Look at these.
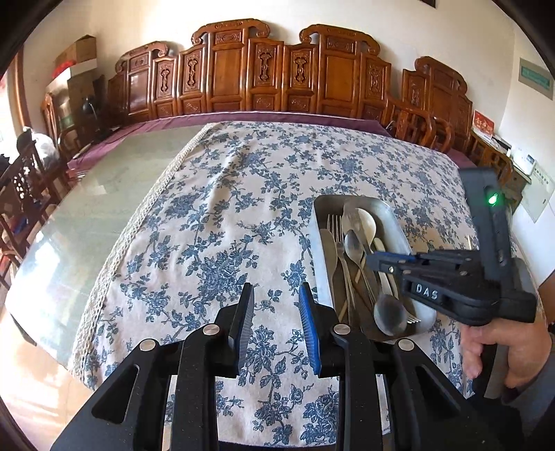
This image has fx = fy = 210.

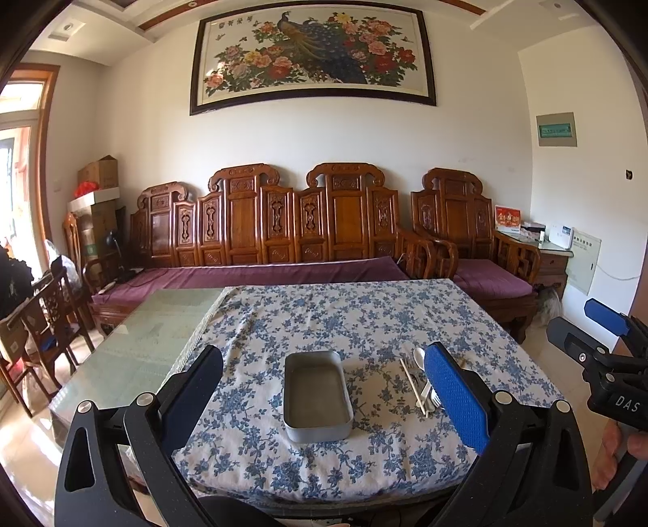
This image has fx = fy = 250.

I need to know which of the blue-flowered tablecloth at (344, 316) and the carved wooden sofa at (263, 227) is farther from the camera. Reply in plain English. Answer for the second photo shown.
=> I'd go with the carved wooden sofa.
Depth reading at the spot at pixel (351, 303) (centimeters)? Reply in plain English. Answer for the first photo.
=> Estimated at 23.7 cm.
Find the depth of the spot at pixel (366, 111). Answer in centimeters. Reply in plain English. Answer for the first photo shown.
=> It's 112.3 cm away.
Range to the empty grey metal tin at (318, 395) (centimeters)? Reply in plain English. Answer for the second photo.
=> Around 48.7 cm.
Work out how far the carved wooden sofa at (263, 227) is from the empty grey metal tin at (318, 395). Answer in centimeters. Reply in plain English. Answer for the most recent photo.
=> Roughly 132.9 cm.
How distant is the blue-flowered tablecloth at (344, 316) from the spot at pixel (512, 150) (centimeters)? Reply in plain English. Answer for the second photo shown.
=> The distance is about 205.4 cm.
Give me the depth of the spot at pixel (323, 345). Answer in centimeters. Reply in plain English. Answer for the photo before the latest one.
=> Maybe 7.5 cm.
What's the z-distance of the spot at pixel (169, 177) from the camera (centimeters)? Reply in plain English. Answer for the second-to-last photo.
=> It's about 41.7 cm away.
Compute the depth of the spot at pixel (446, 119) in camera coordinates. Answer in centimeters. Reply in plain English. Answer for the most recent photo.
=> Approximately 142.2 cm.
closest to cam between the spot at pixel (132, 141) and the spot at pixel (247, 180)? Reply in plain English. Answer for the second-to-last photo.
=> The closer one is the spot at pixel (247, 180).
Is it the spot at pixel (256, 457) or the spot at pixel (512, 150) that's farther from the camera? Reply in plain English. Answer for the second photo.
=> The spot at pixel (512, 150) is deeper.
